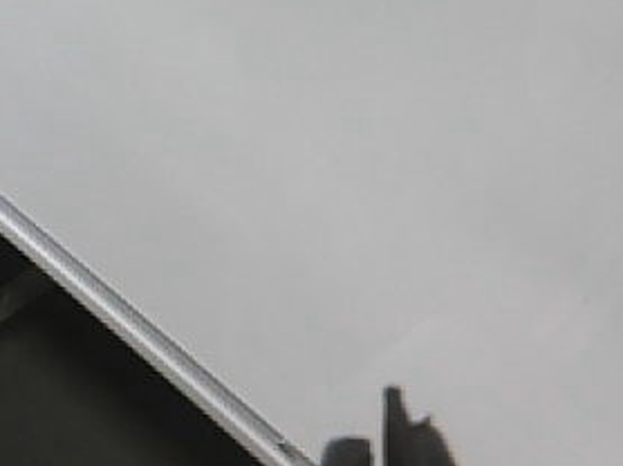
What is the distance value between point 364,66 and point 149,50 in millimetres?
118

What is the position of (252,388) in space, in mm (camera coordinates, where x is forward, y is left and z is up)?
(502, 27, -70)

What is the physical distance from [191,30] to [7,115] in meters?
0.132

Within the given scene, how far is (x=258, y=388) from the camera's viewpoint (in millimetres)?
501

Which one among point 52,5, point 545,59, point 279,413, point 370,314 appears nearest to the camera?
point 545,59

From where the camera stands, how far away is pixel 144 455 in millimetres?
1310

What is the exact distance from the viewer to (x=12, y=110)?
571mm

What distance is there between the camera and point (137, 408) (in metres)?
1.352

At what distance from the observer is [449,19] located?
0.417 meters

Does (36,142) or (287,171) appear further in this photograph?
(36,142)

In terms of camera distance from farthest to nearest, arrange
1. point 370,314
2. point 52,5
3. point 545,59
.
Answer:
point 52,5
point 370,314
point 545,59

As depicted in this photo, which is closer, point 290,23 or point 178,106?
point 290,23

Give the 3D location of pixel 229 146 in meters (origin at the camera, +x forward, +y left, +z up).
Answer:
(0.490, 0.036, 0.038)

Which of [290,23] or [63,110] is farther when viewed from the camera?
[63,110]

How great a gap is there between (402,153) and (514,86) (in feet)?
0.183

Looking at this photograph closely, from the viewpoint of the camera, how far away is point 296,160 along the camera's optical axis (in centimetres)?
47.0

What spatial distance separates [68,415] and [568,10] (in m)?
1.071

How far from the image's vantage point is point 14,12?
55.8cm

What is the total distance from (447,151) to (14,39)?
0.825 ft

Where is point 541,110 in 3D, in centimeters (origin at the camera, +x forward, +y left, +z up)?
(40.0, -8.4, 4.5)

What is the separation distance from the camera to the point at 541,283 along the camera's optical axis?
1.347ft

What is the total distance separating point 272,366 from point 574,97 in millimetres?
186

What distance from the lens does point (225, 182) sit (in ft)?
1.624
